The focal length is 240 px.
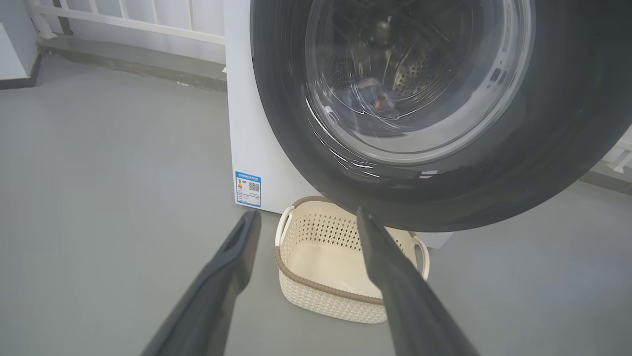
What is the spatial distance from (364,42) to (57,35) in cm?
173.8

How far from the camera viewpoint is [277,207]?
62.9 centimetres

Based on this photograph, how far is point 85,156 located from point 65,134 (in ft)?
0.57

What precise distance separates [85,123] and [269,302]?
0.93 metres

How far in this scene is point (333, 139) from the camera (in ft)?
1.42

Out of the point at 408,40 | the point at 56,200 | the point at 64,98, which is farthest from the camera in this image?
the point at 64,98

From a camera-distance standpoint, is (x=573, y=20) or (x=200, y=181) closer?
(x=573, y=20)

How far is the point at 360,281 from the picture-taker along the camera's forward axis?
0.55 meters

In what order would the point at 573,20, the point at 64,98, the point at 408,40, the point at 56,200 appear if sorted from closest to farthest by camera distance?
1. the point at 573,20
2. the point at 408,40
3. the point at 56,200
4. the point at 64,98

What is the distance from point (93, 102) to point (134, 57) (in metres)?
0.33

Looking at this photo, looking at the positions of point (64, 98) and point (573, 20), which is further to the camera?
point (64, 98)

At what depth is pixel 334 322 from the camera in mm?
468

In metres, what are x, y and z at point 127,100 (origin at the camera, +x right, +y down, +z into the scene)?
(-0.806, -0.308, 1.003)

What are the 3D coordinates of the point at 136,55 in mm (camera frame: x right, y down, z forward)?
(-886, -579, 1155)

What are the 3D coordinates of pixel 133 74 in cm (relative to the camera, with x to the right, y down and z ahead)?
(-90.2, -48.3, 115.6)

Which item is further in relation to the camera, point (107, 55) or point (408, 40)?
point (107, 55)

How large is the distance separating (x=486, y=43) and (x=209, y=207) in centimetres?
68.6

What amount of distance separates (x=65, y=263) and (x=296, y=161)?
1.700 ft

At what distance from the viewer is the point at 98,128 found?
2.695 feet

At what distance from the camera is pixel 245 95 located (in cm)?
45.7

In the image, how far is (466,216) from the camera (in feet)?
1.19

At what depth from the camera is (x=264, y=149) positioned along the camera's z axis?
52.2 cm

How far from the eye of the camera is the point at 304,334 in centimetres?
44.4
